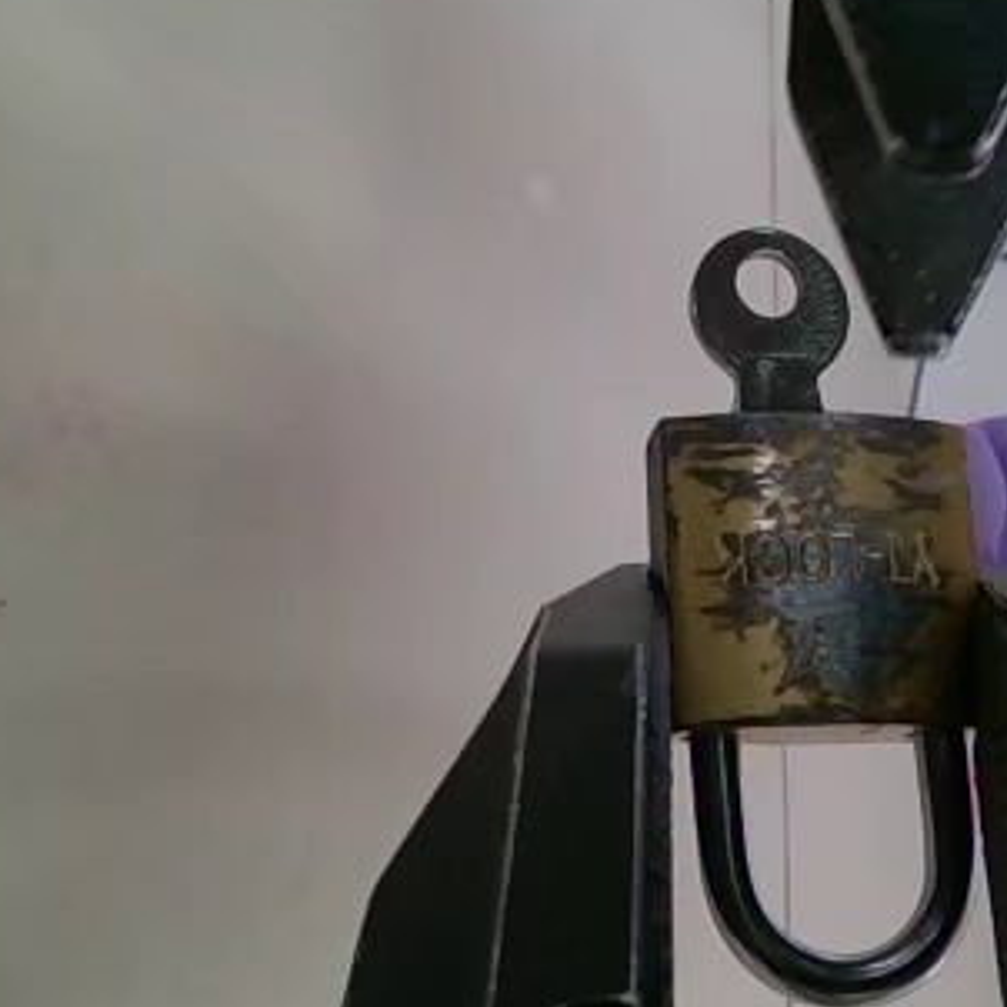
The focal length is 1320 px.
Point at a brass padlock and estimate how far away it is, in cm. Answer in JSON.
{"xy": [811, 535], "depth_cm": 9.5}
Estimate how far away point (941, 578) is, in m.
0.10
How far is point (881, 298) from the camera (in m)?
0.11
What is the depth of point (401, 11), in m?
0.23
